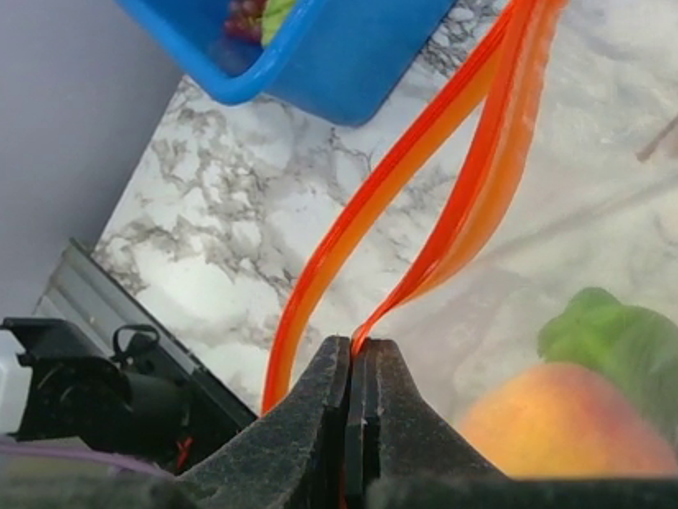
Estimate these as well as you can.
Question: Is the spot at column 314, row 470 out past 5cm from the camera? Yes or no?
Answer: yes

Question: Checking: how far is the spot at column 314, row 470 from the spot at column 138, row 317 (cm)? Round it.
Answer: 62

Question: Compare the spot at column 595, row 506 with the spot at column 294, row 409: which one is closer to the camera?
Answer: spot at column 595, row 506

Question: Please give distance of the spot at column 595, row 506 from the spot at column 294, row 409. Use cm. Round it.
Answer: 7

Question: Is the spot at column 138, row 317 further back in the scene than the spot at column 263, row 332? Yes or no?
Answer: yes

